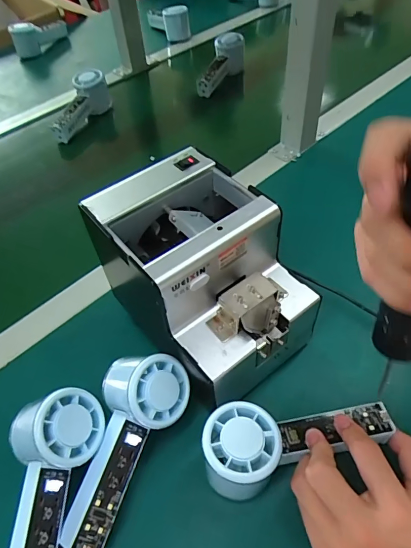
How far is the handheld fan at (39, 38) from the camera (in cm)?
95.3
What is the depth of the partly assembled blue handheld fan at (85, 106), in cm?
72.5
